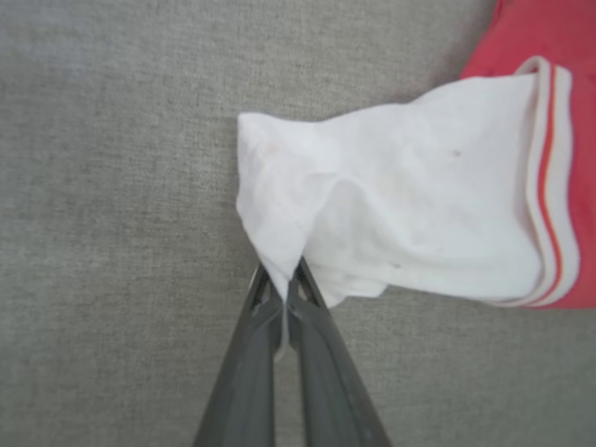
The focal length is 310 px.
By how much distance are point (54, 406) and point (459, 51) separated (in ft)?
0.635

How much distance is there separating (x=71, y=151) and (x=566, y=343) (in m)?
0.199

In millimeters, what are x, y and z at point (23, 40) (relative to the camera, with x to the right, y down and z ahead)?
(-85, -57, 86)

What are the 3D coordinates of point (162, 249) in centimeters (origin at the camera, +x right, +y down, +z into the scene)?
(-4.2, 0.8, 9.5)

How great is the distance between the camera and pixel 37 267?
3.46 inches

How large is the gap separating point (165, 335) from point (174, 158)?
0.057 metres

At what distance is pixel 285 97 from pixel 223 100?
21 mm

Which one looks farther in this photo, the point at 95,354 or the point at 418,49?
the point at 418,49

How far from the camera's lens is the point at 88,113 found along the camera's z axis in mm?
89

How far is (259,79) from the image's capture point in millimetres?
102

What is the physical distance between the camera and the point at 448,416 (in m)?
0.119

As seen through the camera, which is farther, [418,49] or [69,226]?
[418,49]

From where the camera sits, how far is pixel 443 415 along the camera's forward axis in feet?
0.390

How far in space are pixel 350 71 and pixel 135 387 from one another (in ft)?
0.428

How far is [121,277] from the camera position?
9.3 centimetres

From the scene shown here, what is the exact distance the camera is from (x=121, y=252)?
0.303ft

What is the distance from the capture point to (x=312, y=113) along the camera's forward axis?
0.346 ft

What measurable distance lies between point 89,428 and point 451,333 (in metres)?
0.129

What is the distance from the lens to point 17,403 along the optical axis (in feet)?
0.291

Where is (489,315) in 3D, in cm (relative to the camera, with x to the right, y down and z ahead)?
(7.4, 3.6, 12.1)

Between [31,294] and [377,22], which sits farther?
[377,22]
